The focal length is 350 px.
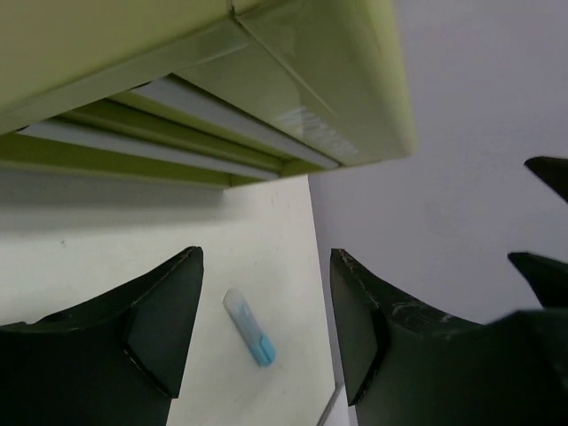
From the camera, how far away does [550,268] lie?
218 millimetres

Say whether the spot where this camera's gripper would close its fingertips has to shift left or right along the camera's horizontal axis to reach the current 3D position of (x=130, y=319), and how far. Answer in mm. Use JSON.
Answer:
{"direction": "left", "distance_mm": 28}

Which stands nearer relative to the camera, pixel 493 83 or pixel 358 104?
pixel 358 104

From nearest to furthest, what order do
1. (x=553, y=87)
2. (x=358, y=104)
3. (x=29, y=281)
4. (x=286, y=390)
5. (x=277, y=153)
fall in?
(x=358, y=104), (x=29, y=281), (x=277, y=153), (x=286, y=390), (x=553, y=87)

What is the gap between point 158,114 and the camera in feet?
0.595

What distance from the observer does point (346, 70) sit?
0.381ft

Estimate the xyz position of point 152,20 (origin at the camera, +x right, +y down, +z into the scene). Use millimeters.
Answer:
(-31, -49, 86)

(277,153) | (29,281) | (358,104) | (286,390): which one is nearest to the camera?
(358,104)

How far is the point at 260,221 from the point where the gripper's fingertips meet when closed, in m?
0.327

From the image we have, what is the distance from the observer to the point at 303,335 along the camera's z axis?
562 millimetres

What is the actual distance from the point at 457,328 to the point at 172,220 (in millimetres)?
282

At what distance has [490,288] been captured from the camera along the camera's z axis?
619mm

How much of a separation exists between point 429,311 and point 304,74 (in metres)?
0.082

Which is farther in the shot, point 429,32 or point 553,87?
point 429,32

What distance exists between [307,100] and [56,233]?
175mm

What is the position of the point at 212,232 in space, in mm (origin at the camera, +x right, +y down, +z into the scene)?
(-68, 17, 368)

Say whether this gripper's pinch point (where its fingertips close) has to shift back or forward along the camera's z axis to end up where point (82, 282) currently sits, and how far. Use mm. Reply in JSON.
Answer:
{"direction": "forward", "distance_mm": 76}

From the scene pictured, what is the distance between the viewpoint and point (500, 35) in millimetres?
599

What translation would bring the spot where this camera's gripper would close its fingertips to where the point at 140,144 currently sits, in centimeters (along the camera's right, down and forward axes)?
(-6.7, -5.5, 3.5)

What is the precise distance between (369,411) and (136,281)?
0.238ft

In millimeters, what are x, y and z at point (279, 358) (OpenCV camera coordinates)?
(2, 193, 472)

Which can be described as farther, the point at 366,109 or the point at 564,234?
the point at 564,234

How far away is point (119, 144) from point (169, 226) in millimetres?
142

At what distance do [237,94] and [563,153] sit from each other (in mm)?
663

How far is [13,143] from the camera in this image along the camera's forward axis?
176mm

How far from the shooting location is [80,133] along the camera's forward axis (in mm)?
153

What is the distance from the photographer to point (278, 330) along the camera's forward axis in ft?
1.575
